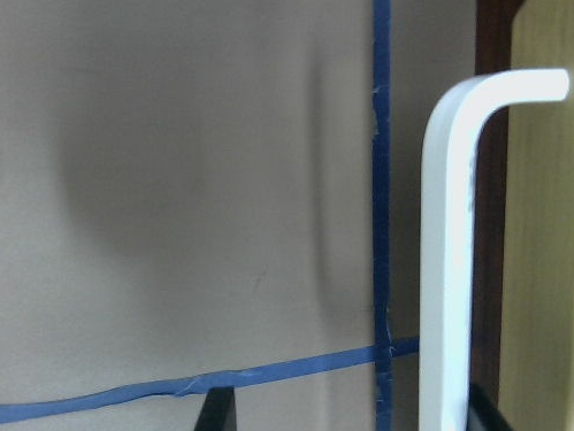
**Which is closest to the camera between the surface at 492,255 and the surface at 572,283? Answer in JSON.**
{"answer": "surface at 572,283"}

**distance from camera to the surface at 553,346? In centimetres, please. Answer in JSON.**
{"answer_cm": 14.6}

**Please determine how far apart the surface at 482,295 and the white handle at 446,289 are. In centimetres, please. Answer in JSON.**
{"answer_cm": 4.8}

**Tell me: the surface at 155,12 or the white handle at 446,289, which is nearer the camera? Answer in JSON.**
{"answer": "white handle at 446,289"}

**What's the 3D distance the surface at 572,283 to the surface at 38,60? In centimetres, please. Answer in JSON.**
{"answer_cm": 22.1}

